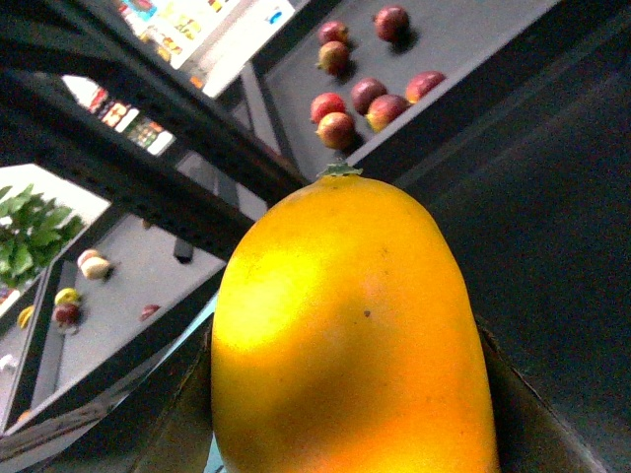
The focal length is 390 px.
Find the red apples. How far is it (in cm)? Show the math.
Pixel: (365, 94)
Opposite edges: (353, 105), (379, 82)
Apparent size = √((379 − 353)² + (105 − 82)²) = 35 px
Real size ≈ 6.9 cm
Depth = focal length × real size / apparent size = 390 × 6.9 / 35 = 76.9 cm
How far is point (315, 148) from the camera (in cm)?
89.9
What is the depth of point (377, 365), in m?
0.068
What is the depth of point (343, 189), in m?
0.087
